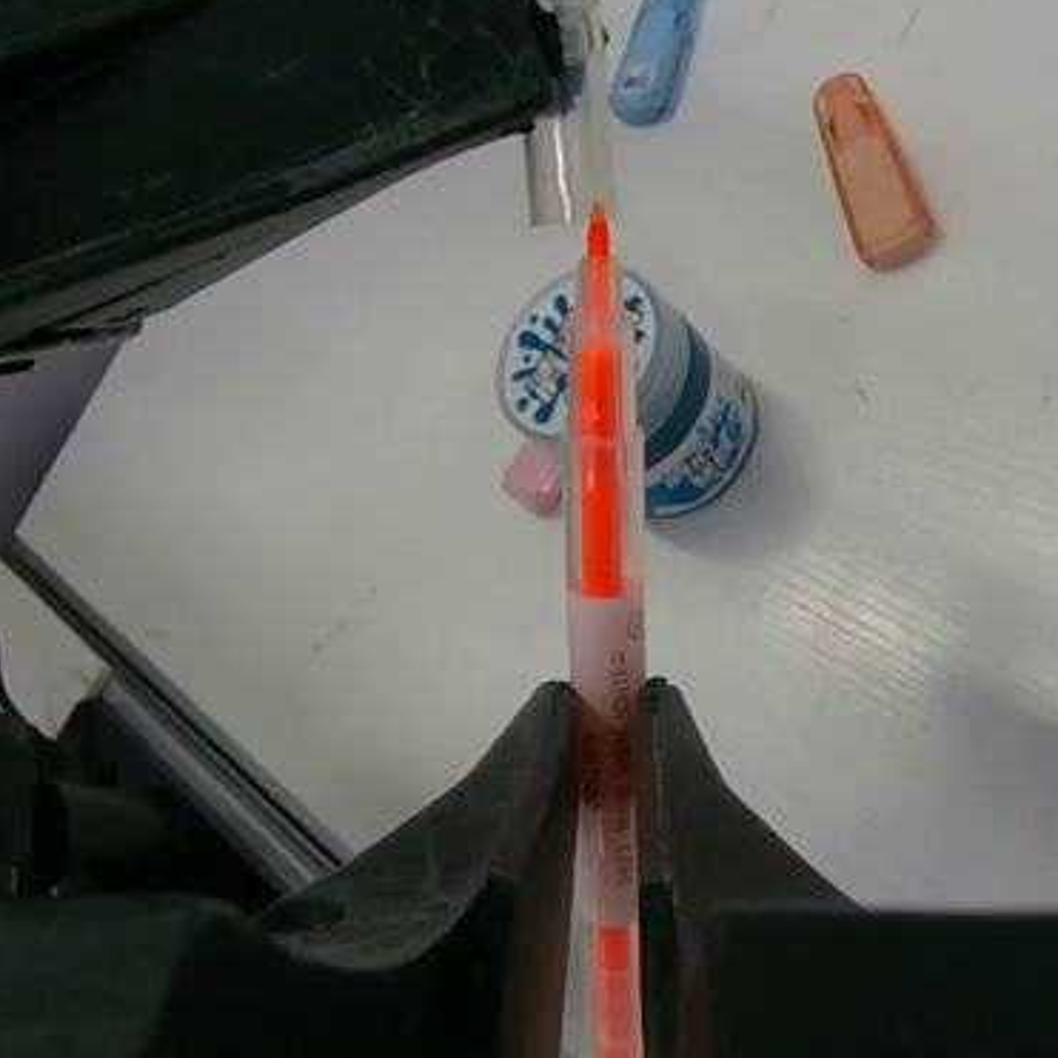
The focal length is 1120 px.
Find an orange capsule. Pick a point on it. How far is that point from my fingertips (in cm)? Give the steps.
Where the fingertips would meet: pixel (607, 715), depth: about 14.9 cm
Orange capsule: pixel (891, 221), depth: about 38.0 cm
Ahead = object depth - fingertip depth = 38.0 - 14.9 = 23.1 cm
Right of the fingertips: about 8.7 cm
Down from the fingertips: about -13.8 cm
Total distance = sqrt(ahead^2 + right^2 + down^2) = sqrt(23.1^2 + 8.7^2 + (-13.8)^2) = 28.3 cm
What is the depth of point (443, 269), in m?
0.504
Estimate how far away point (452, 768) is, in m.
0.416
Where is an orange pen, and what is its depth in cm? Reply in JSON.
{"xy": [605, 452], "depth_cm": 14.1}
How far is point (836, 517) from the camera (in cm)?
37.0
